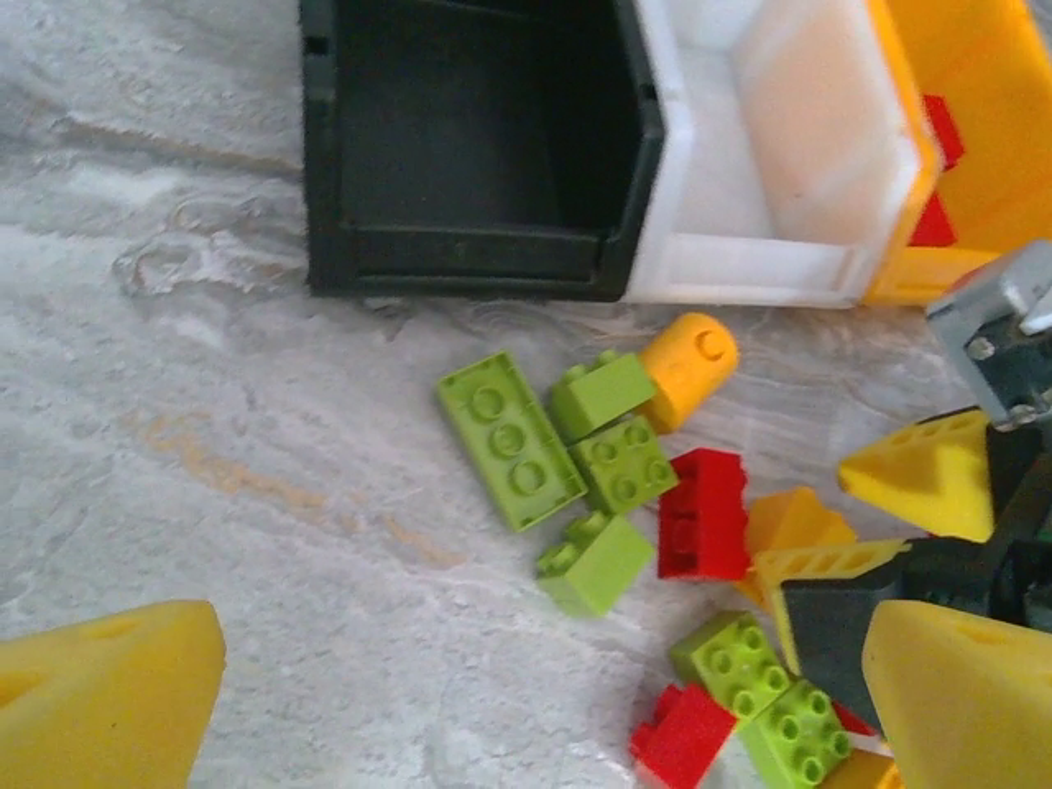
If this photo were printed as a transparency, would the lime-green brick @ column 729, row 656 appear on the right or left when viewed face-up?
right
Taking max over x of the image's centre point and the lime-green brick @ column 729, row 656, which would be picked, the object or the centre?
the object
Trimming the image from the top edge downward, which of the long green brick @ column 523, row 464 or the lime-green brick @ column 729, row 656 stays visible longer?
the lime-green brick
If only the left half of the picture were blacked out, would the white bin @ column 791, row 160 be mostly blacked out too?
no
